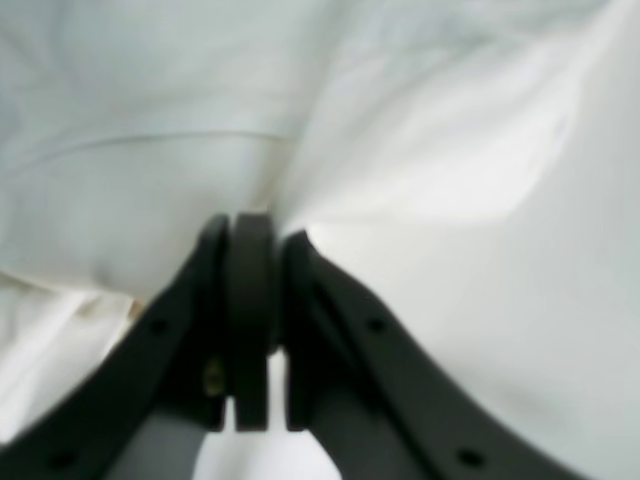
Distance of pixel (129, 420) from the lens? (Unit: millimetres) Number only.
61

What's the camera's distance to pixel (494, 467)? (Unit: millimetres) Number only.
57

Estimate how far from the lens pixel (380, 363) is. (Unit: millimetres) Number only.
75

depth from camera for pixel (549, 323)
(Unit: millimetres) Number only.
143

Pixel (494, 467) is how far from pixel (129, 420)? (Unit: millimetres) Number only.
44

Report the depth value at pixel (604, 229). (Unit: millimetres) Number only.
141

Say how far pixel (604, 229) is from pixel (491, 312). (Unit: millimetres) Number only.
35

